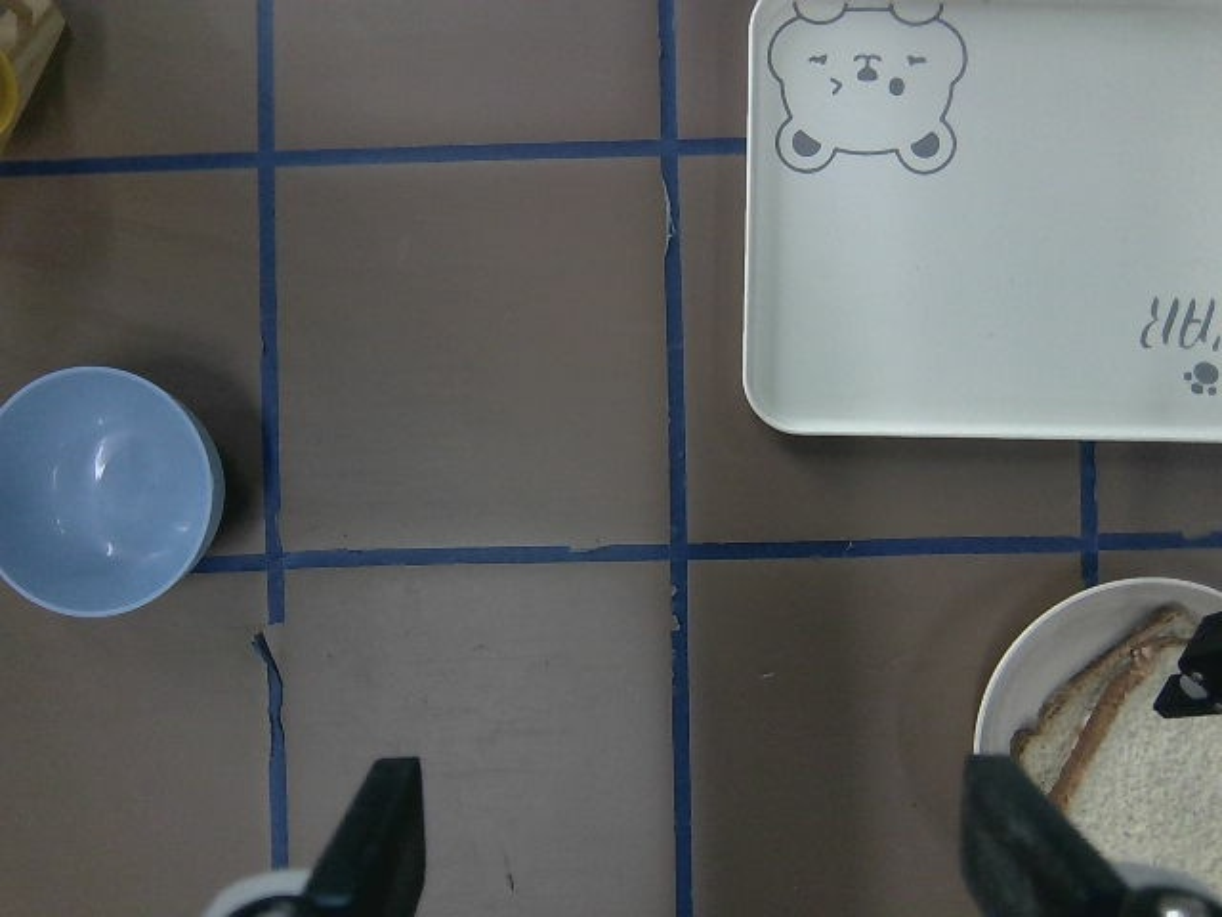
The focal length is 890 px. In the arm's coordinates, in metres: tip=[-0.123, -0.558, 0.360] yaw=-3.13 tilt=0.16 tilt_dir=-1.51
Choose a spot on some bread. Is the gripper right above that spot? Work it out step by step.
Bread: at (1135, 774)
Going straight down, the gripper lands at: (649, 586)
Offset right in the image ~ 0.258 m
Offset up in the image ~ -0.103 m
Image right, in the arm's axes = (cos(yaw), sin(yaw)) = (cos(-3.13), sin(-3.13)) = (-1.000, -0.012)
Image up, in the arm's axes = (-sin(yaw), cos(yaw)) = (0.012, -1.000)
Move = offset right * image right + offset up * image up = 0.258 * (-1.000, -0.012) + (-0.103) * (0.012, -1.000) = (-0.259, 0.100) m
Goal = tip + move = (-0.123, -0.558) + (-0.259, 0.100) = (-0.382, -0.458) m
Length of the move = sqrt((-0.259)**2 + 0.100**2) = 0.278 m
Lined up (within 0.02 m)? 0.278 >= 0.02, so no
